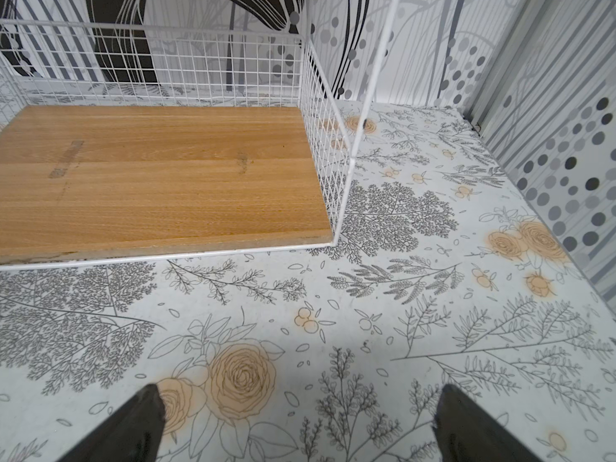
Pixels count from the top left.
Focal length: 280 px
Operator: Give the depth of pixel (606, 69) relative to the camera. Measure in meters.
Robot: 0.294 m
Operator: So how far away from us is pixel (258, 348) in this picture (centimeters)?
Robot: 17.0 cm
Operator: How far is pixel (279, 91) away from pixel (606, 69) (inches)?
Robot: 14.0 in
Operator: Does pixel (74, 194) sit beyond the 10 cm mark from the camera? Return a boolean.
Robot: true
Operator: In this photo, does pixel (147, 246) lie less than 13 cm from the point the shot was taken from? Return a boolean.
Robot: false
